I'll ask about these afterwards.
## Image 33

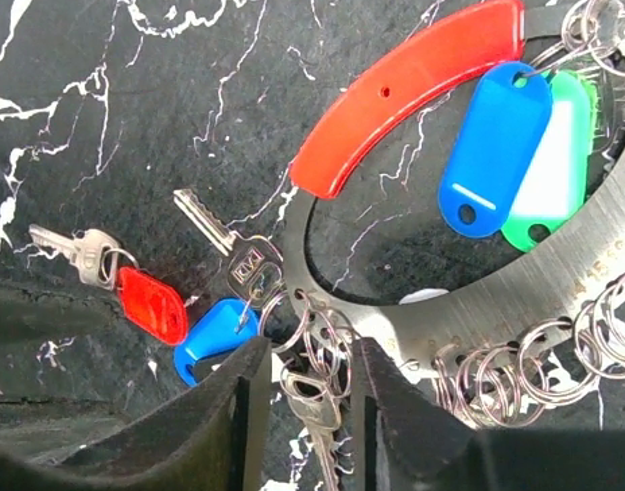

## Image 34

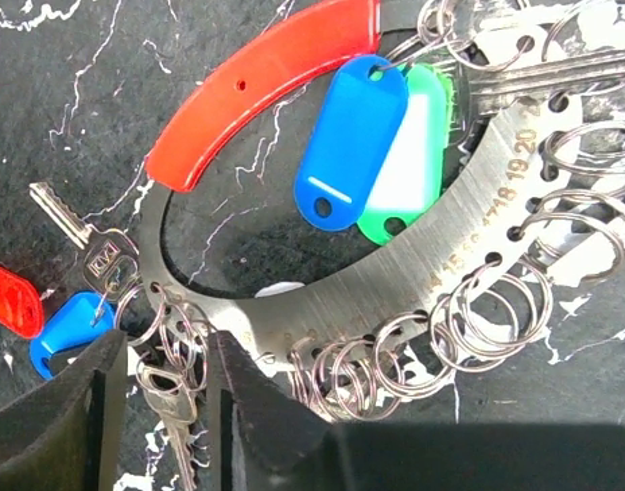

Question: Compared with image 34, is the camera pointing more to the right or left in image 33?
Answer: left

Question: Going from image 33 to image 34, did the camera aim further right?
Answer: yes

